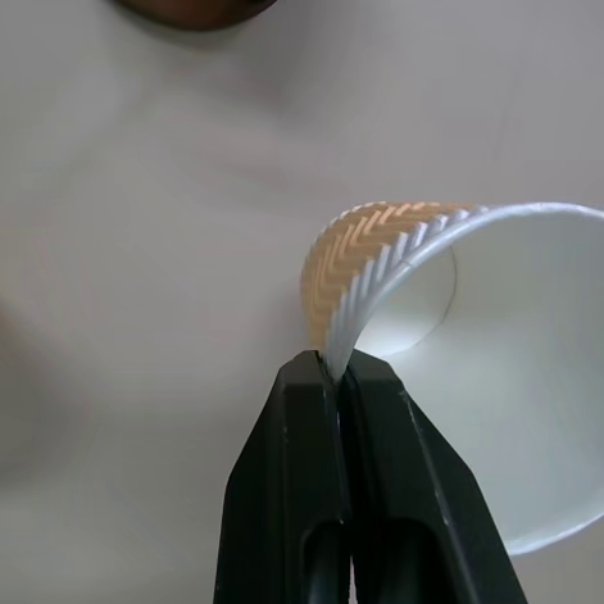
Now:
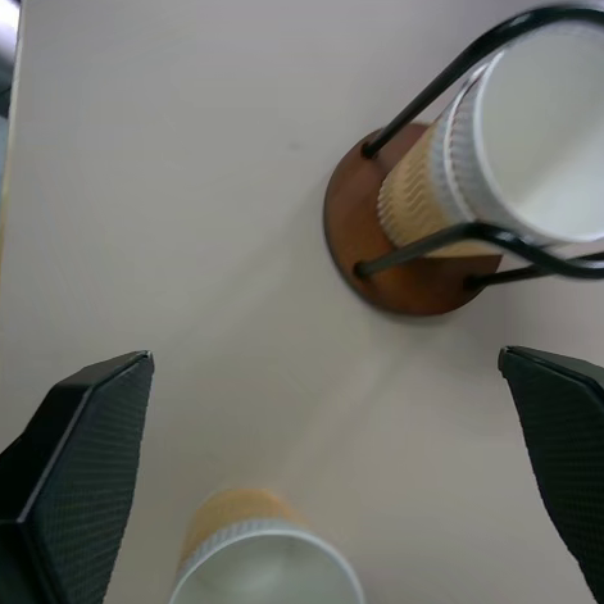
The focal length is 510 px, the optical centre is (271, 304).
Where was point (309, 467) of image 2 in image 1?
out of view
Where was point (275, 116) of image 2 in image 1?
out of view
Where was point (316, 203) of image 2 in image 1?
out of view
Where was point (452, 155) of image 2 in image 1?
out of view
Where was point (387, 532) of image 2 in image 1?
[111, 320]
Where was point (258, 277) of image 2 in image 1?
out of view
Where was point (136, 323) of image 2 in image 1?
out of view
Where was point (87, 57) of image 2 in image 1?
out of view
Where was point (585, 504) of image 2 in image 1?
on the gripper
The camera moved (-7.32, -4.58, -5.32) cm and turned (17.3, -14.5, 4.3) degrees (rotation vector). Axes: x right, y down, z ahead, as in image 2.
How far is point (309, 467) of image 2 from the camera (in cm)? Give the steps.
In image 1: out of view, so can't triangulate
Estimated depth ≈ 26.6 cm
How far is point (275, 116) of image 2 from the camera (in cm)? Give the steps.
In image 1: out of view, so can't triangulate
Estimated depth ≈ 26.6 cm
